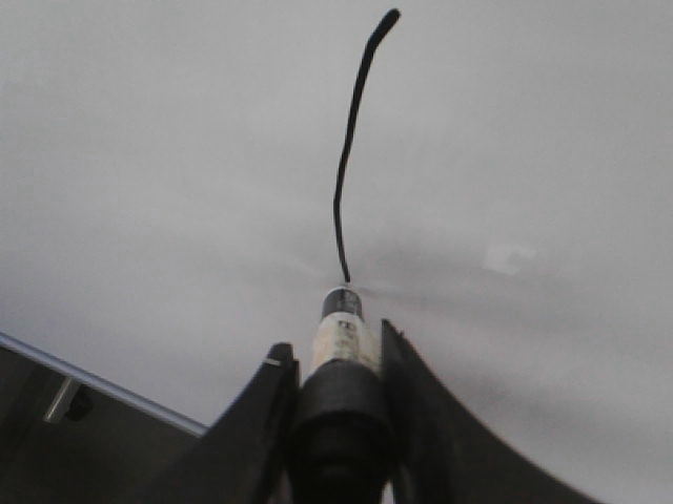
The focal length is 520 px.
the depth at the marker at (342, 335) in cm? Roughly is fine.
12
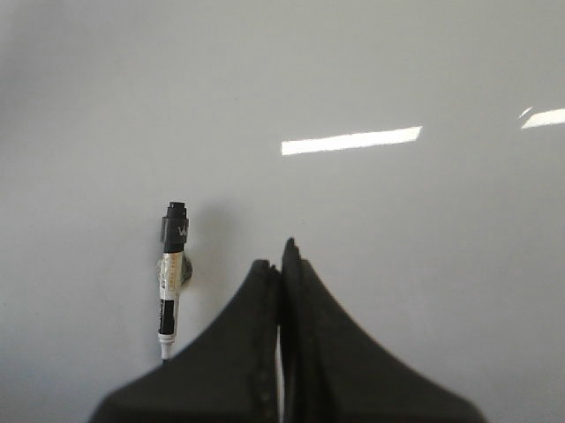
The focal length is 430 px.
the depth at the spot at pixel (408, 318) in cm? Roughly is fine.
39
